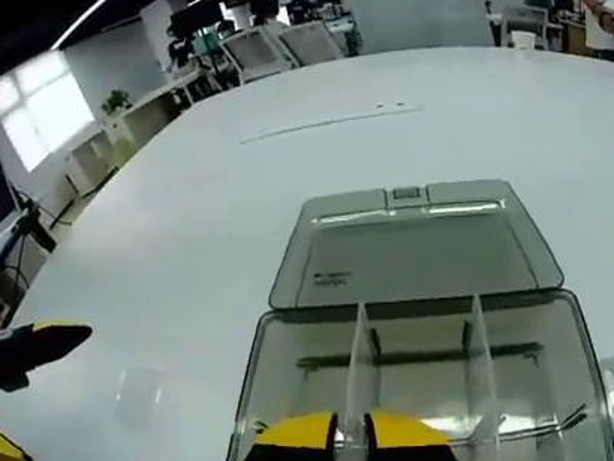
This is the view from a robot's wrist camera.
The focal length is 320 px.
Tell me the distance from the camera to the big white table at column 210, row 222. That's 35.3 cm.
How much further away from here is the point at column 95, row 168 than the point at column 580, row 216? Close to 362.2 cm.
How far back from the lens is the point at column 456, row 186? The camera is 22.5 cm from the point at column 456, row 186.
Depth order question: does the point at column 580, row 282 come after the point at column 175, row 193 going away from the camera? No
Given the point at column 602, row 347 and the point at column 181, row 50, return the one closer to the camera. the point at column 602, row 347
